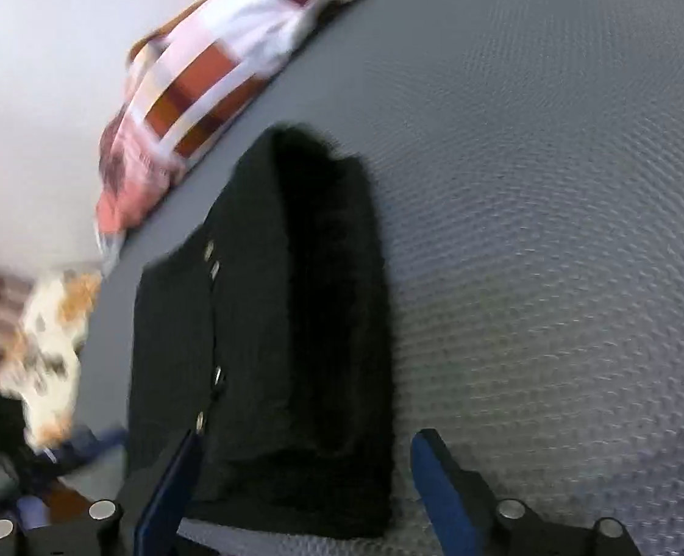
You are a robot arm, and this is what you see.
Question: how much farther is the spot at [64, 429] compared to the spot at [279, 86]
Answer: Around 24.3 centimetres.

Question: Compare the depth of the spot at [338, 135] and the spot at [366, 168]. Which is farther?
Answer: The spot at [338, 135].

Question: What's the z-distance of the spot at [455, 333] from the camera?
Answer: Around 14.8 centimetres.

Question: Compute the depth of the spot at [583, 124] in camera coordinates.
Answer: Around 13.9 centimetres.

Question: How far apart, point to point, are the spot at [583, 124] and the spot at [366, 168]?
Answer: Around 13.6 centimetres.

